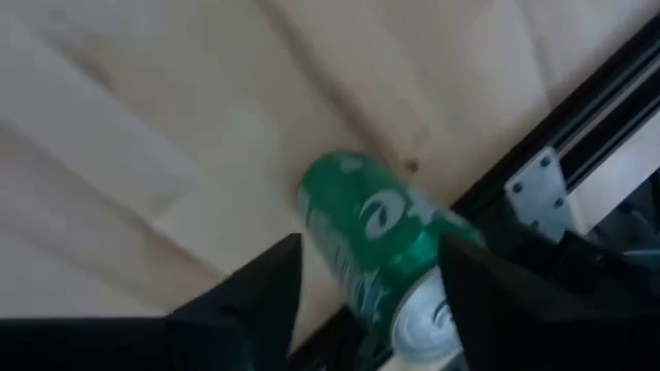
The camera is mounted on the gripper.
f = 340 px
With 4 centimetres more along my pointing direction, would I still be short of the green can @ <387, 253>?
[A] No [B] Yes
[A]
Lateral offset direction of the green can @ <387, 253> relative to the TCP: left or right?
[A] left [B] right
[B]
